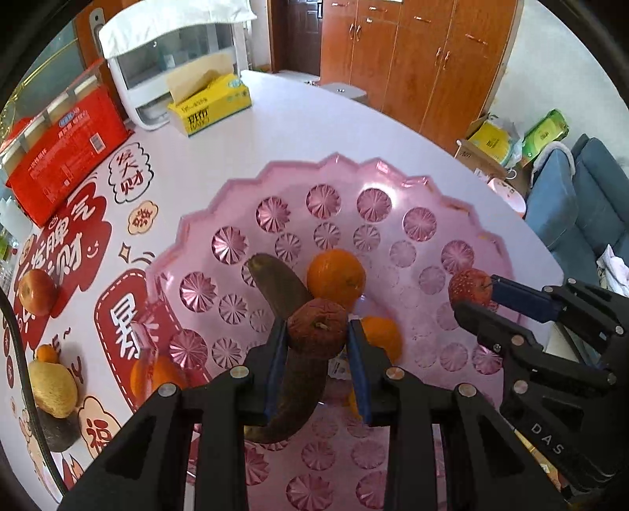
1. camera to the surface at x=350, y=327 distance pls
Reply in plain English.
The surface at x=350, y=327 appears at a camera distance of 11.0 cm.
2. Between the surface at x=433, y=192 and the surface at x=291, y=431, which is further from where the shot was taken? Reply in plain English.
Between the surface at x=291, y=431 and the surface at x=433, y=192, the more distant from the lens is the surface at x=433, y=192.
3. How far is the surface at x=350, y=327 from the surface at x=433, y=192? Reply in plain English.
The straight-line distance between the surface at x=350, y=327 and the surface at x=433, y=192 is 13.9 cm.
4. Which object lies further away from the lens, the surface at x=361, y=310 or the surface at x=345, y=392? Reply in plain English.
Of the surface at x=361, y=310 and the surface at x=345, y=392, the more remote from the camera is the surface at x=361, y=310.
